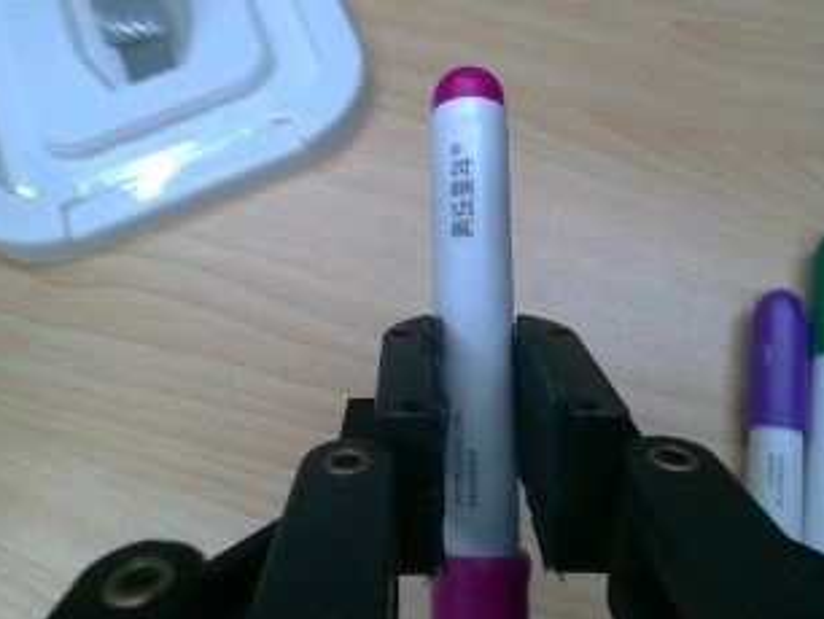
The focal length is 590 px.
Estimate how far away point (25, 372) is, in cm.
20.7
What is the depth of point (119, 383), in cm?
20.4
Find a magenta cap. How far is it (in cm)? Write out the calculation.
Pixel: (480, 588)
Edges: (432, 597), (526, 597)
Span in pixels = 526 - 432 = 94 px
Actual span ≈ 1.5 cm
Distance = focal length * actual span / span in pixels = 590 * 1.5 / 94 = 9.4 cm
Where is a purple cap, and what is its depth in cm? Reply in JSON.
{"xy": [779, 364], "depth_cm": 17.8}
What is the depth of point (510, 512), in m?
0.094
